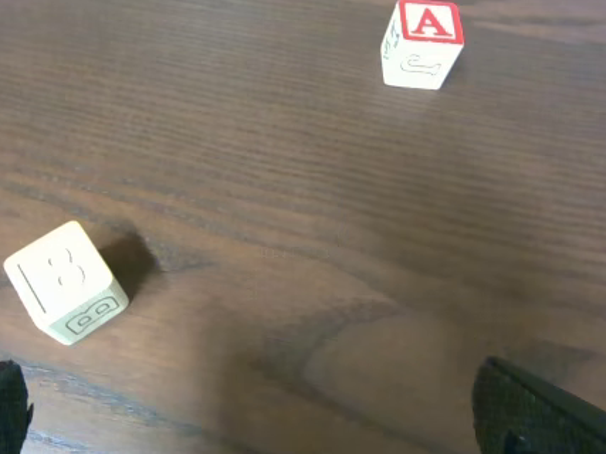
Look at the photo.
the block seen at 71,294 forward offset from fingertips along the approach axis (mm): 62
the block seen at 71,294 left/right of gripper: left
